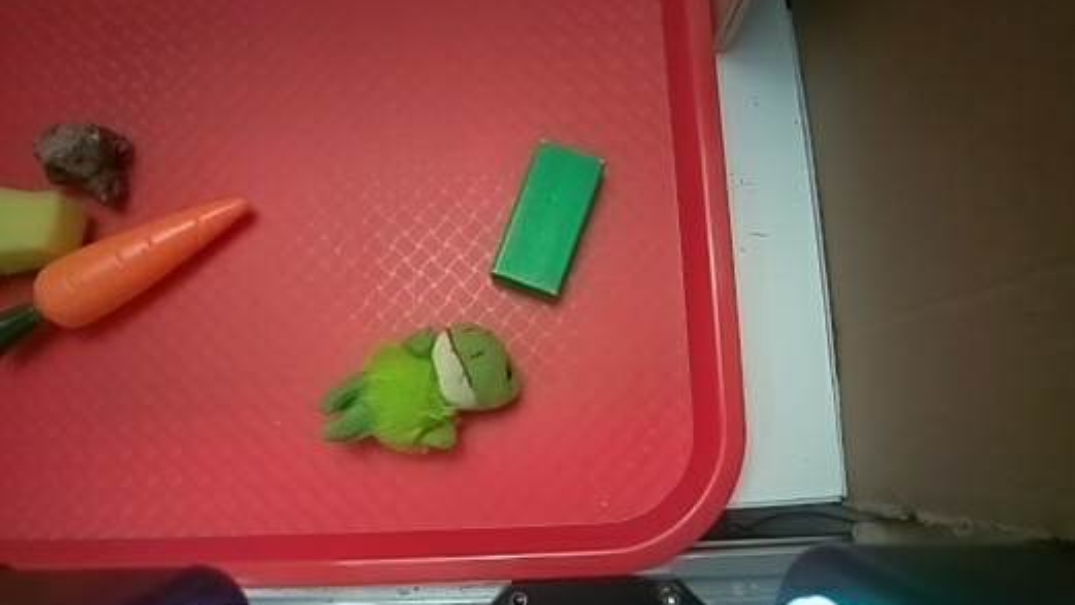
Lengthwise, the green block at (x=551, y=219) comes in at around 6.3 centimeters.
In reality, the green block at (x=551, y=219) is 3.0 centimeters wide.
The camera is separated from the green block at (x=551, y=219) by 28.6 centimeters.
